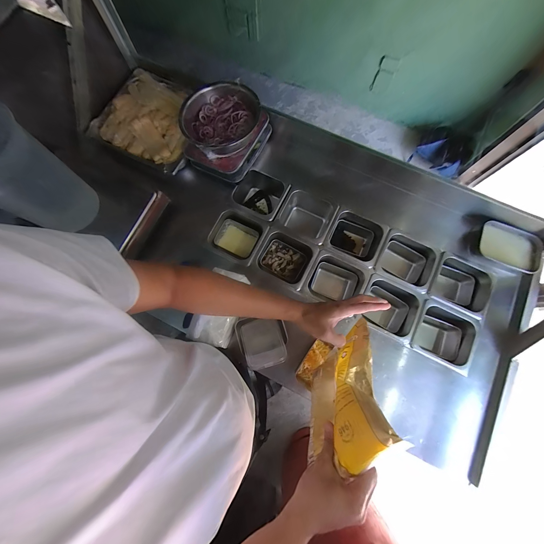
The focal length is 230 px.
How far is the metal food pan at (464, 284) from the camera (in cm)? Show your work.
Edges: (436, 273), (490, 294)
Physical size ≈ 18.9 cm
Apparent size = √((490 − 436)² + (294 − 273)²) = 58 px
Distance from the camera = focal length × physical size ÷ apparent size = 230 × 18.9 ÷ 58 = 74.9 cm
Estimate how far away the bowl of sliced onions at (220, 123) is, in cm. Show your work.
Edges: (178, 116), (261, 116)
Physical size ≈ 24.7 cm
Apparent size = 261 − 178 = 83 px
Distance from the camera = focal length × physical size ÷ apparent size = 230 × 24.7 ÷ 83 = 68.4 cm
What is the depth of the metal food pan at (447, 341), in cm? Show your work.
Edges: (417, 324), (472, 348)
Physical size ≈ 19.2 cm
Apparent size = √((472 − 417)² + (348 − 324)²) = 60 px
Distance from the camera = focal length × physical size ÷ apparent size = 230 × 19.2 ÷ 60 = 73.6 cm
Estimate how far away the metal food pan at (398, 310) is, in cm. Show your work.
Edges: (368, 292), (415, 314)
Physical size ≈ 17.2 cm
Apparent size = √((415 − 368)² + (314 − 292)²) = 52 px
Distance from the camera = focal length × physical size ÷ apparent size = 230 × 17.2 ÷ 52 = 76.1 cm
